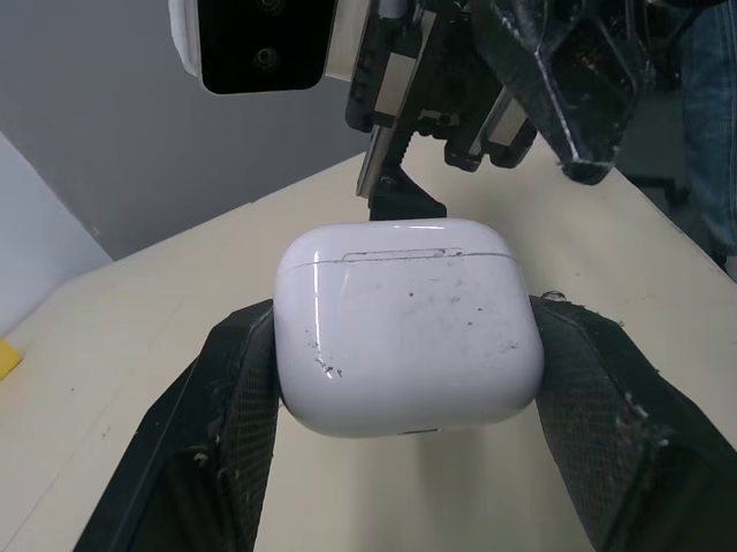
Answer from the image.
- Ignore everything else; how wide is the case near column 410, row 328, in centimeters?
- 4.8 centimetres.
